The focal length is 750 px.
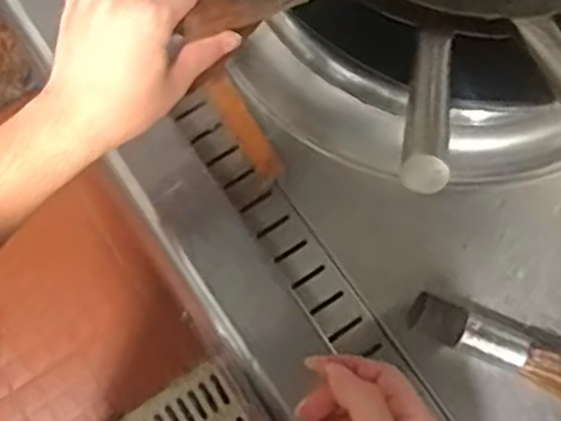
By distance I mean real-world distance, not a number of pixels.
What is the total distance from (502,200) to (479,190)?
25 mm

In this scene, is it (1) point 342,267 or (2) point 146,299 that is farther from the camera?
(2) point 146,299

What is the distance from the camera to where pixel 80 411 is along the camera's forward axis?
1.441 meters

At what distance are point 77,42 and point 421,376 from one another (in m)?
0.477

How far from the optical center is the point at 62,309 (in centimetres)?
148.8

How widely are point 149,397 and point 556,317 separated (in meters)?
0.918

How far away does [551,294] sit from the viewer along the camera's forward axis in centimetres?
78.8

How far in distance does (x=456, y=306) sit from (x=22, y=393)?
1011 millimetres

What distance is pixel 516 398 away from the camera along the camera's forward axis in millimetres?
757

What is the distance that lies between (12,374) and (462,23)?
1145 millimetres

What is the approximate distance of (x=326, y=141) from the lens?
0.797 meters

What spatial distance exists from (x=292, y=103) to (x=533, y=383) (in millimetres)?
346

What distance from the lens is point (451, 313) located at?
2.404 feet

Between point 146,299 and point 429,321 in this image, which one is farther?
point 146,299

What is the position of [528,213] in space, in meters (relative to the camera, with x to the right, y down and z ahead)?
(0.244, 0.001, 0.804)

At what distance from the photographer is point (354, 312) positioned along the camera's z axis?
768 millimetres

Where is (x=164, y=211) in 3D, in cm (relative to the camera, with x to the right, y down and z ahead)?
(-13.6, 0.1, 87.9)

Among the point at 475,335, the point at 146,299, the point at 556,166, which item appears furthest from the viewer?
the point at 146,299

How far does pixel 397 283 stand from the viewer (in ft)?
2.553

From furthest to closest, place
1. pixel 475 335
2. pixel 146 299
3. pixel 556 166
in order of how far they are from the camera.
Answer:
pixel 146 299 → pixel 556 166 → pixel 475 335

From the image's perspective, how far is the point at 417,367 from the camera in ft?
2.510

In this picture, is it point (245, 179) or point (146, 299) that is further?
point (146, 299)

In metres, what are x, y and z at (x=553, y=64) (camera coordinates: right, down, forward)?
(0.196, -0.107, 0.576)
